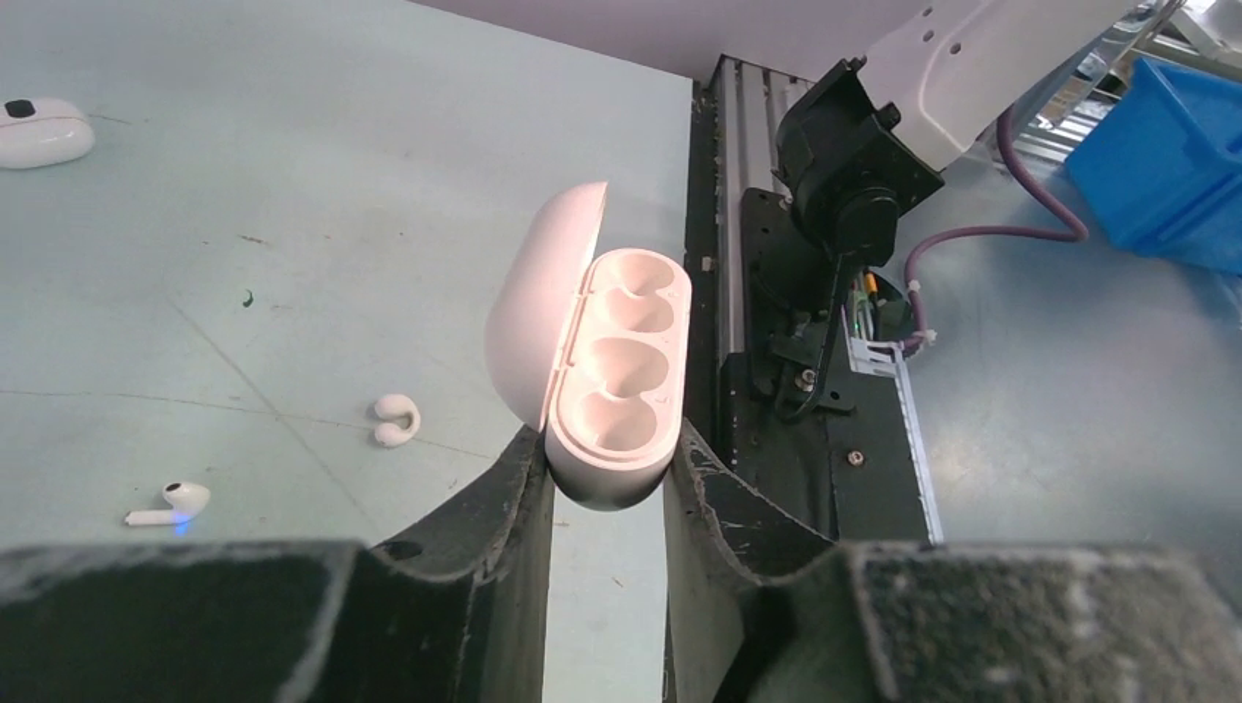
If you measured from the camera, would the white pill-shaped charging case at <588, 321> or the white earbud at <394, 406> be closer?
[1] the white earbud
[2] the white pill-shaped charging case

2

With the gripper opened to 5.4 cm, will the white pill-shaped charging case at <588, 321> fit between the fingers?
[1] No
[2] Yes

2

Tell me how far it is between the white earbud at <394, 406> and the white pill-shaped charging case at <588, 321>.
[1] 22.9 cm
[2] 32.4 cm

1

